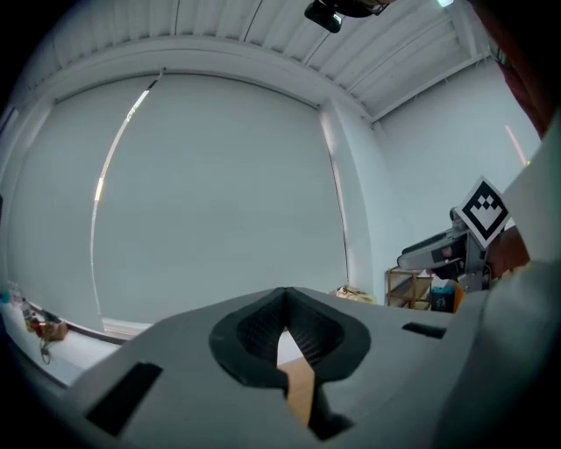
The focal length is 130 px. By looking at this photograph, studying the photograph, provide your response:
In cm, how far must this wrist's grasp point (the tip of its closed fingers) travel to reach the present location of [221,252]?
64.4

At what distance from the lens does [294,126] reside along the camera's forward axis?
42.25 inches

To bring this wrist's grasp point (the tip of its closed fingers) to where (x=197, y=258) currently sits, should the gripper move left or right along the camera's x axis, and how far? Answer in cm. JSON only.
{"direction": "left", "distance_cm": 43.4}

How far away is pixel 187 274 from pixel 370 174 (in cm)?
164.0

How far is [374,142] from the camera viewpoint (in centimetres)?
145.8

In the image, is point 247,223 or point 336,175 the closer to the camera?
point 247,223

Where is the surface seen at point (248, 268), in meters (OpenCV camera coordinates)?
(-0.182, 0.257, 0.703)

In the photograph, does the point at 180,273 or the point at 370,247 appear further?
the point at 370,247

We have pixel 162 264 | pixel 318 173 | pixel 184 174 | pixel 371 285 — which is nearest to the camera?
pixel 162 264

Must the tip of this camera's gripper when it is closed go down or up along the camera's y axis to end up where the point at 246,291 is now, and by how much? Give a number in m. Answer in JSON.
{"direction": "down", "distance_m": 0.327}

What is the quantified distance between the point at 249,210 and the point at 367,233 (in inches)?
34.84

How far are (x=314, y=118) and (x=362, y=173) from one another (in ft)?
2.777

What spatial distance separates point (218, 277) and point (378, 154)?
6.969 ft

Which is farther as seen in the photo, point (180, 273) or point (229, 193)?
point (229, 193)

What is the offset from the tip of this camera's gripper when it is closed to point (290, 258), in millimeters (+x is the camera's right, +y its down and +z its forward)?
(51, 175, 718)

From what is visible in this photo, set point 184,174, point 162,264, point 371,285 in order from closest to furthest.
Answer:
point 162,264, point 184,174, point 371,285

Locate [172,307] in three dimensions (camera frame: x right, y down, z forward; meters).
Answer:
(-0.548, 0.427, 0.484)

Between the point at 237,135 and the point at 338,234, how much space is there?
1099mm

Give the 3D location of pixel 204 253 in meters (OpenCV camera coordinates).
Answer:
(-0.394, 0.161, 0.617)

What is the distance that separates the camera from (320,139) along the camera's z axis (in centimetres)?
120.7

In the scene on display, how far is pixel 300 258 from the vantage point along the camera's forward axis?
86.0cm

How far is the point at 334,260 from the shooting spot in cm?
99.7

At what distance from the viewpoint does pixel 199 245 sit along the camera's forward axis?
0.613m

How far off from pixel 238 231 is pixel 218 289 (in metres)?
0.330

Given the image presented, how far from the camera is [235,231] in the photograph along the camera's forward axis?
70.9 cm

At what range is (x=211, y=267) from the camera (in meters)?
0.620

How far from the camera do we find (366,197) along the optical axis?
98.3 cm
